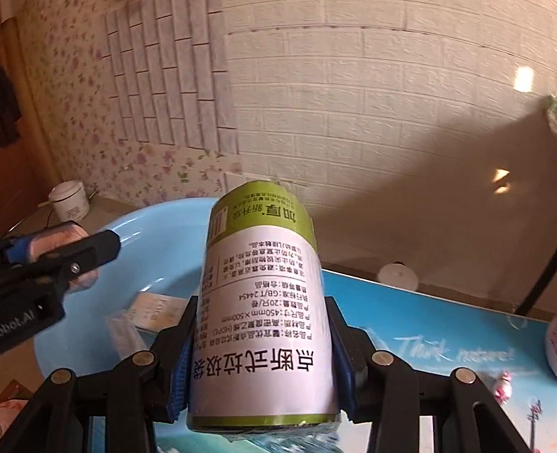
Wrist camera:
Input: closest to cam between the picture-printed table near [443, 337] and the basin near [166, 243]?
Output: the picture-printed table
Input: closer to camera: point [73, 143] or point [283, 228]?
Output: point [283, 228]
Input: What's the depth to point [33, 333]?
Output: 76 mm
